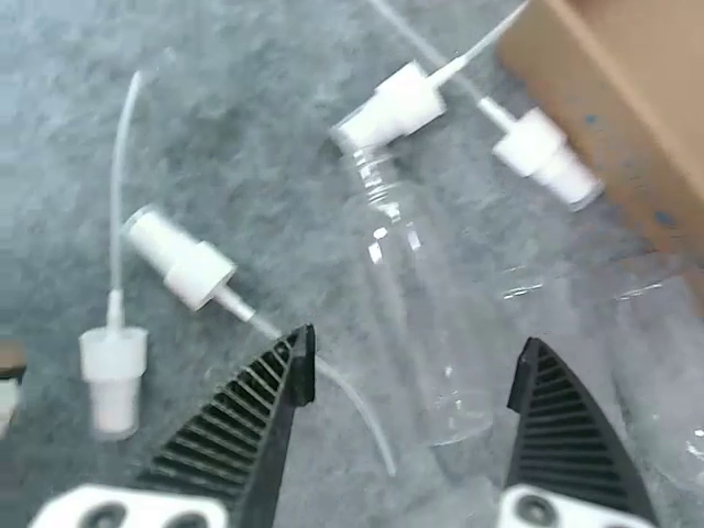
1. What depth would a depth sensor at the camera report for the spot at pixel (686, 266) in cm? Answer in JSON.
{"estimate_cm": 20.5}
2. The spot at pixel (576, 360) vs the cardboard box located at (627, 99): is the first one farther from the camera? Answer in JSON.
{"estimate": true}
3. What's the camera depth reading for the spot at pixel (619, 152) in cm? Answer in JSON.
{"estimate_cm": 18.8}
4. Give the depth of the spot at pixel (218, 470) relative to the camera. Answer in cm. Answer in JSON.
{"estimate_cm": 8.6}
5. The spot at pixel (48, 139) — depth in cm? Answer in JSON.
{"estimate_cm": 20.1}
6. what is distance of the spot at pixel (650, 118) to the camera
Answer in cm. Answer in JSON.
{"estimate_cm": 16.4}
